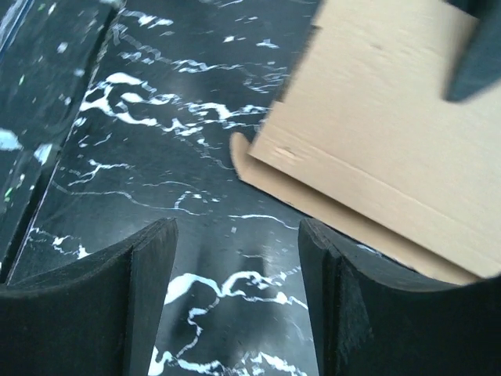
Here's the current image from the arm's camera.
How much reach is still needed along the approach axis to get level with the plain brown corrugated-cardboard paper box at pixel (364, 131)? ~69 mm
To center the gripper on the plain brown corrugated-cardboard paper box, go left or right? right
